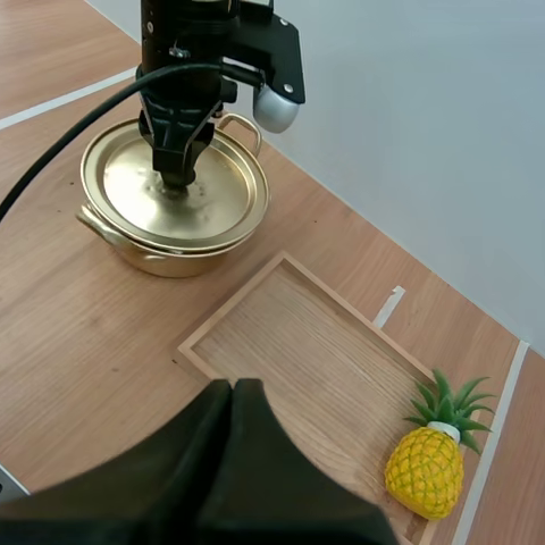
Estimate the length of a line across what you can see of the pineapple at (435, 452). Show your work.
Physical size ≈ 11.3 cm
Opposite edges: (413, 511), (459, 391)
Apparent size = sqrt((459 - 413)^2 + (511 - 391)^2) = 129 px
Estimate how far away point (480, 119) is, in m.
0.42
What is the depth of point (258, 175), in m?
0.44
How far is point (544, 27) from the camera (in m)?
0.35
